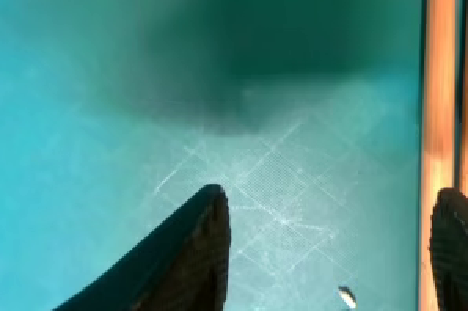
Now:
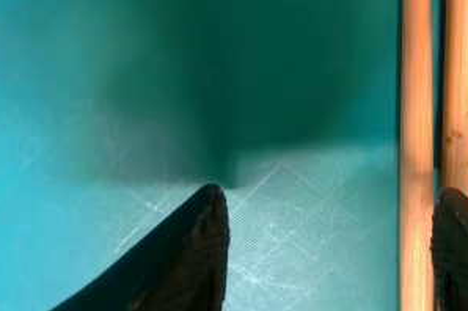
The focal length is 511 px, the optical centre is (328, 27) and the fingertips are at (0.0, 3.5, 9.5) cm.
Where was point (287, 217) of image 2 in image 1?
[315, 163]
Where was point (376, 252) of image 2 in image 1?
[398, 197]
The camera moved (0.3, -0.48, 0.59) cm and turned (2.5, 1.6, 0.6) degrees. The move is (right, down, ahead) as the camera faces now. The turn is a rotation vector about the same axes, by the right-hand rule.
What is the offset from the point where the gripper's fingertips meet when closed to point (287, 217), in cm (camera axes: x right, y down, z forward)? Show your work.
In image 1: (315, 163)
Lens distortion: small
Without the rotation = (315, 163) rotated by (-2.5, -1.6, -0.6) degrees = (302, 188)
Shift in y = 188 − 217 = -29 px
Pixels from centre = 188 − 27 = 161 px
Depth = (focal length × move down − pixels from centre × move ahead) / shift = (511 × (-0.48) − 161 × 0.59) / (-29) = (-245.28 − 94.99) / (-29) = -340.27 / (-29) = 11.7 cm
Right of the camera = (x − centre x) × depth / focal length = (287 − 328) × 11.7 / 511 = -0.9 cm
Down from the camera = (y − centre y) × depth / focal length = (217 − 27) × 11.7 / 511 = 4.4 cm
Offset = (right, down, depth) − fingertips = (-0.9, 4.4, 11.7) − (0.0, 3.5, 9.5) = (-0.9, 0.9, 2.2) cm
Between the fingers? no
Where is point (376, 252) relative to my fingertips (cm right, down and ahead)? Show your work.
In image 1: (398, 197)
Lens distortion: small
Without the rotation = (398, 197) rotated by (-2.5, -1.6, -0.6) degrees = (386, 221)
Shift in y = 221 − 252 = -31 px
Pixels from centre = 221 − 27 = 194 px
Depth = (focal length × move down − pixels from centre × move ahead) / shift = (511 × (-0.48) − 194 × 0.59) / (-31) = (-245.28 − 114.46) / (-31) = -359.74 / (-31) = 11.6 cm
Right of the camera = (x − centre x) × depth / focal length = (376 − 328) × 11.6 / 511 = 1.1 cm
Down from the camera = (y − centre y) × depth / focal length = (252 − 27) × 11.6 / 511 = 5.1 cm
Offset = (right, down, depth) − fingertips = (1.1, 5.1, 11.6) − (0.0, 3.5, 9.5) = (1.1, 1.6, 2.1) cm
Between the fingers? no
